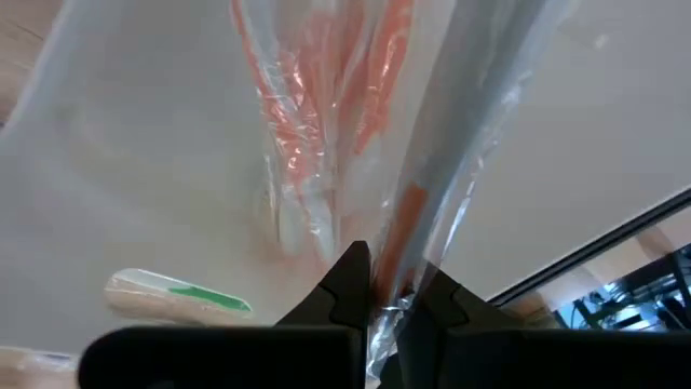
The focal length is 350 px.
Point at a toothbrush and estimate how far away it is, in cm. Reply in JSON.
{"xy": [147, 295], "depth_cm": 21.5}
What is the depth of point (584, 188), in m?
0.22
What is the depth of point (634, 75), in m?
0.17
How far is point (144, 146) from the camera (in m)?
0.15
